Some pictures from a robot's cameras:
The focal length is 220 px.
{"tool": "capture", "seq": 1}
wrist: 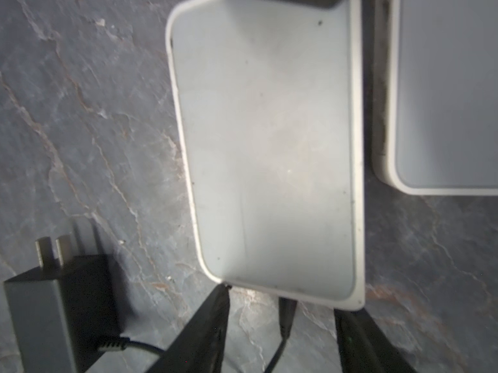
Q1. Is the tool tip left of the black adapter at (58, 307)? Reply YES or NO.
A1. NO

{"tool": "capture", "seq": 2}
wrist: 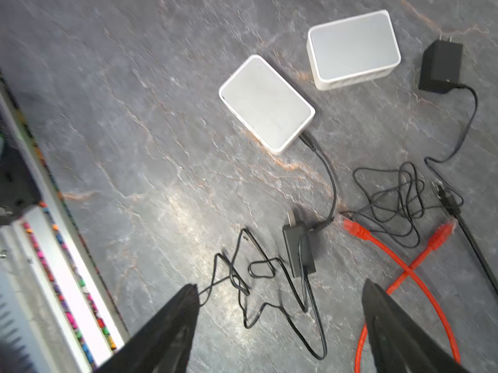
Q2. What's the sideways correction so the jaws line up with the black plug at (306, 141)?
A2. right 3.7 cm

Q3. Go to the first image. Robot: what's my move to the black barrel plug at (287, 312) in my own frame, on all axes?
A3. right 0.5 cm / down 2.2 cm / forward 0.7 cm

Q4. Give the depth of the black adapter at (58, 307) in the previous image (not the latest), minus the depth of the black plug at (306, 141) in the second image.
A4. -17.1 cm

